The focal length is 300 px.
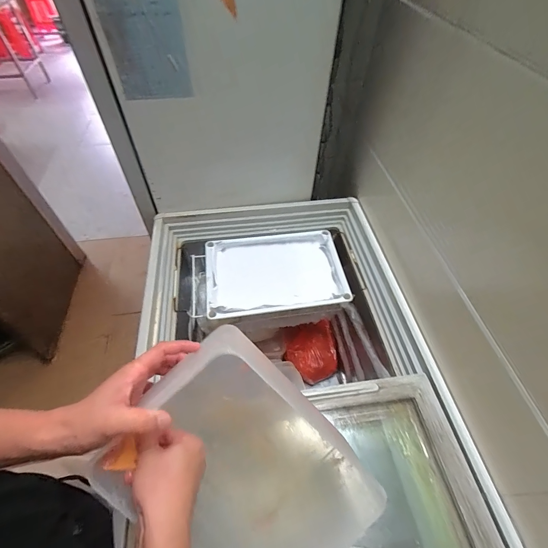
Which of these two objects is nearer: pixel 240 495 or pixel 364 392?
pixel 240 495

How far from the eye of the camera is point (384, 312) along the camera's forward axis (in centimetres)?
88.4

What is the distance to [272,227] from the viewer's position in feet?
3.054

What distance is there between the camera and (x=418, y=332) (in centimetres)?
80.7

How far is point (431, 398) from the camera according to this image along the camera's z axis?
582 millimetres

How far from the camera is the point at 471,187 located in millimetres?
788

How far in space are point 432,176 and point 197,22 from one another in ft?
2.255

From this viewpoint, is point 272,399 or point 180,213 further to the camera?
point 180,213

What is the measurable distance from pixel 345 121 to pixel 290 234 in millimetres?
601

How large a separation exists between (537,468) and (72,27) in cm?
114.8

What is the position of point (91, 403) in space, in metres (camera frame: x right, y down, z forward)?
(-0.192, 0.137, 0.319)

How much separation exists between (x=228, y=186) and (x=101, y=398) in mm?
674

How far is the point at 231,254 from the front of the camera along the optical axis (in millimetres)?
908

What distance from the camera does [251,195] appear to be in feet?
2.952

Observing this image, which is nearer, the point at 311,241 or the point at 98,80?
the point at 98,80

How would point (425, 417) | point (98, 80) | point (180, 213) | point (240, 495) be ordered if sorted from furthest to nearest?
point (180, 213) > point (98, 80) > point (425, 417) > point (240, 495)

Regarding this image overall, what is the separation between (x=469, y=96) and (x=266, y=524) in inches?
38.39

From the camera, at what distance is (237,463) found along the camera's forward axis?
0.489 metres

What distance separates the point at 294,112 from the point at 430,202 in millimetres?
466

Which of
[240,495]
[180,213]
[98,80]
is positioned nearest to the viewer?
[240,495]

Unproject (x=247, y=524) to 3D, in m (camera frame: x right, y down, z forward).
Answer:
(-0.038, 0.359, 0.434)

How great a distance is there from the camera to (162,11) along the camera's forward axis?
1.781 ft

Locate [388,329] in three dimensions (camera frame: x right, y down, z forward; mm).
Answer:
(317, 152, 836)
